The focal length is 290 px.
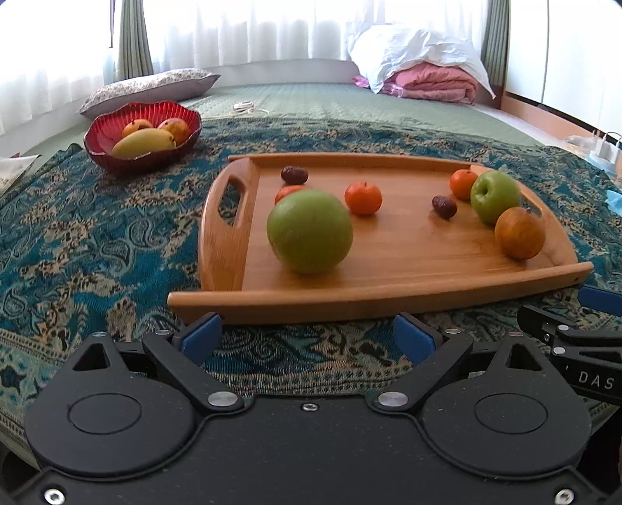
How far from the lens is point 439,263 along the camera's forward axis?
0.730 ft

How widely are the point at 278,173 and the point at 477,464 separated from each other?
0.349 meters

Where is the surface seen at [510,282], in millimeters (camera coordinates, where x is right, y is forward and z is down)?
(150, 178, 28)

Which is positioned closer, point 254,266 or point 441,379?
point 441,379

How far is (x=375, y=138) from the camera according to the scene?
1.729 ft

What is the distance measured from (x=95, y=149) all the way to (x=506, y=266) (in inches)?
22.51

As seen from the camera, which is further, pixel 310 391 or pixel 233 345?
pixel 233 345

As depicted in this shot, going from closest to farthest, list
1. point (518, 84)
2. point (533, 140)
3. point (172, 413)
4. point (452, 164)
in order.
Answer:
point (172, 413) < point (452, 164) < point (533, 140) < point (518, 84)

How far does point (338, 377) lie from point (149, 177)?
0.383 m

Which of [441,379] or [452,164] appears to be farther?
[452,164]

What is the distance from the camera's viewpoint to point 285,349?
0.535 ft

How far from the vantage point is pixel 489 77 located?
1.323m

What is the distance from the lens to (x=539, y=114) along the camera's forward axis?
1.043 m

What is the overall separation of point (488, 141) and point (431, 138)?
0.214 meters

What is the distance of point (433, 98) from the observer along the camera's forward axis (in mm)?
1190

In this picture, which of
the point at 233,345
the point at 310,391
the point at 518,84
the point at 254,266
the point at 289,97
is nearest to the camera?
the point at 310,391

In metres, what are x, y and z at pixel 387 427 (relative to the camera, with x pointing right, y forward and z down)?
(0.016, 0.051, 0.038)

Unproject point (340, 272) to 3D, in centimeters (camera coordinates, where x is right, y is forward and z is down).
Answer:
(2.3, 21.4, 2.0)

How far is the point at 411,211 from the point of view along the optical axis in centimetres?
28.7

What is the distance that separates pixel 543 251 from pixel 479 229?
82mm

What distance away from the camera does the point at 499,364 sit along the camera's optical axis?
2.62 inches

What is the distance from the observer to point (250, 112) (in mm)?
723

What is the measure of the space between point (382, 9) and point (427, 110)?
0.911 metres
